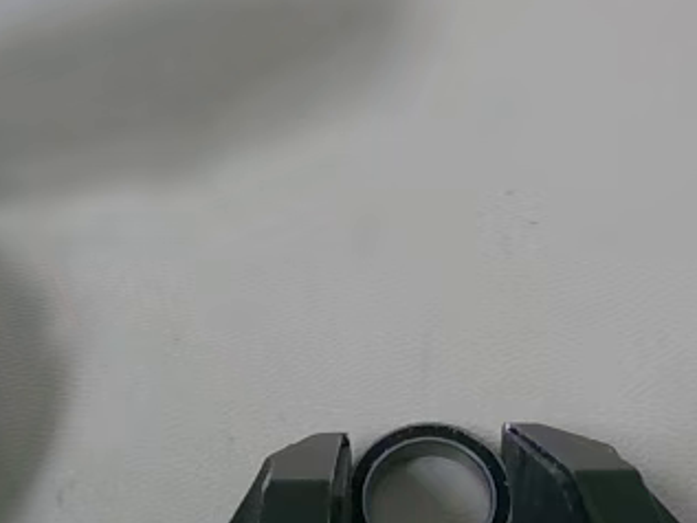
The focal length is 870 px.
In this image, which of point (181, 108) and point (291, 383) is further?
point (181, 108)

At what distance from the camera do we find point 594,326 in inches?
4.49

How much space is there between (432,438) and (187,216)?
54mm

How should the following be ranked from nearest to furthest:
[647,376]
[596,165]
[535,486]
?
1. [535,486]
2. [647,376]
3. [596,165]

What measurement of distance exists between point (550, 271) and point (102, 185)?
0.234 ft

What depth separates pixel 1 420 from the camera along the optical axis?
4.47 inches

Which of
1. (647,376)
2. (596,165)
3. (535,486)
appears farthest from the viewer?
(596,165)

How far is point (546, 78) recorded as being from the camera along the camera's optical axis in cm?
14.5

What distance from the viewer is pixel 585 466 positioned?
8.2 centimetres

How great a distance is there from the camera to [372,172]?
0.445 feet

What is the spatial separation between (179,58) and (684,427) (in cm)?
10.6

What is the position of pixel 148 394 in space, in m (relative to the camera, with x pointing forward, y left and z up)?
(0.114, 0.027, -0.018)

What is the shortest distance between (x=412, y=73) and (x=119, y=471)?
0.268ft

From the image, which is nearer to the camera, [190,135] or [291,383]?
[291,383]

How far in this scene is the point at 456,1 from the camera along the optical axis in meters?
0.160

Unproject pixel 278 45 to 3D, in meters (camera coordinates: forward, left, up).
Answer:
(0.158, 0.012, 0.038)

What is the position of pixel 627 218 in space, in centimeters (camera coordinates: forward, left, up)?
(12.5, -4.0, 0.6)

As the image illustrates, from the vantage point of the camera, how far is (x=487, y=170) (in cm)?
13.4

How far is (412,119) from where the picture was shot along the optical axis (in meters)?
0.142

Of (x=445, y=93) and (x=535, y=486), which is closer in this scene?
(x=535, y=486)

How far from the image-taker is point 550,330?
0.375 feet

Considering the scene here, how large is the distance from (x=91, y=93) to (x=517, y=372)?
91 mm

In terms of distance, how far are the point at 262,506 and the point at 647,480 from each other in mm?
49
